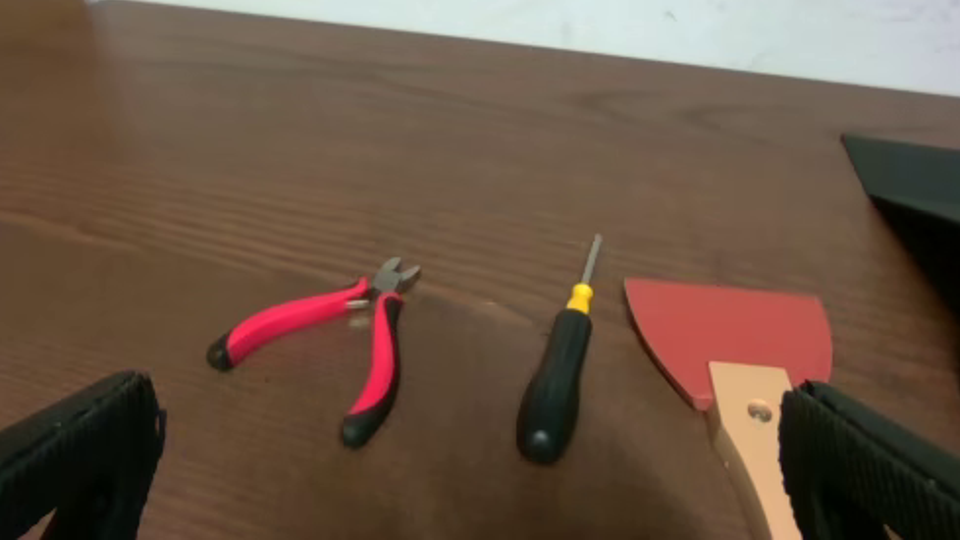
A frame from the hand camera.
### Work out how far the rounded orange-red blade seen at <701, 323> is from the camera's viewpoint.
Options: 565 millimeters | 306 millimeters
306 millimeters

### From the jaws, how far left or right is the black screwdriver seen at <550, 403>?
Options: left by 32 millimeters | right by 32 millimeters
right by 32 millimeters

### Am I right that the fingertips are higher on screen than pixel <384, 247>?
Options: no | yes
no

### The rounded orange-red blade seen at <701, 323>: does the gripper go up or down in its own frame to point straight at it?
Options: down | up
down

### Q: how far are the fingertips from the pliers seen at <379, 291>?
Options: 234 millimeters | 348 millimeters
234 millimeters

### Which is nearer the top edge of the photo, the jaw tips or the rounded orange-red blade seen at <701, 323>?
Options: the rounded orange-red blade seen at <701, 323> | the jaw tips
the rounded orange-red blade seen at <701, 323>

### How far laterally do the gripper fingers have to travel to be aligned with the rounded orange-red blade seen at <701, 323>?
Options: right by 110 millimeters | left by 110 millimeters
right by 110 millimeters

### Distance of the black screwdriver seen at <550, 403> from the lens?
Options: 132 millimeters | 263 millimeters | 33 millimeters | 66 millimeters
263 millimeters

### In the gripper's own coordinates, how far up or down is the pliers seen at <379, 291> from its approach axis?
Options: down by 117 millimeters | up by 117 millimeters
down by 117 millimeters

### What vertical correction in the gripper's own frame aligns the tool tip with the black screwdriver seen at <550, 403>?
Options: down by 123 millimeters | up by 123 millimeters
down by 123 millimeters

